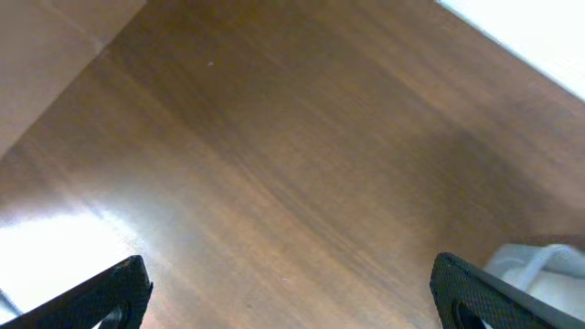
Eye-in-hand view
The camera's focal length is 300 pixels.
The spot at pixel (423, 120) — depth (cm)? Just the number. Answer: 45.7
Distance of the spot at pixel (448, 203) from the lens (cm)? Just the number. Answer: 43.6
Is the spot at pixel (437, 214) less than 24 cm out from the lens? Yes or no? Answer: no
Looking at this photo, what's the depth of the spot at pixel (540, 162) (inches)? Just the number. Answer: 17.2
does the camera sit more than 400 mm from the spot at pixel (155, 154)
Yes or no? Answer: yes
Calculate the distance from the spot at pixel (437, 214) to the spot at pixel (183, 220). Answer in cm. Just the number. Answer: 38.3
